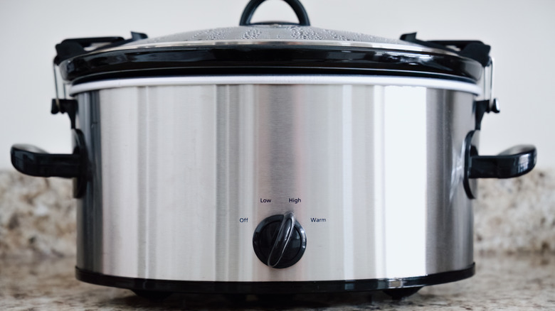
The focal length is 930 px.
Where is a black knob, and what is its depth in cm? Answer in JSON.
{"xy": [279, 241], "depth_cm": 71.6}
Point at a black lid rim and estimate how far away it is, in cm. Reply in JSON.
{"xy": [267, 62], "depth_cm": 73.7}
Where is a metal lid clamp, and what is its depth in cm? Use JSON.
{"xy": [474, 55], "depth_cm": 85.4}
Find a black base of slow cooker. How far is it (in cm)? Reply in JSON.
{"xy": [272, 286], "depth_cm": 73.9}
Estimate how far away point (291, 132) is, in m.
0.741
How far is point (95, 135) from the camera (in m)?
0.797
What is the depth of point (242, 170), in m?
0.740
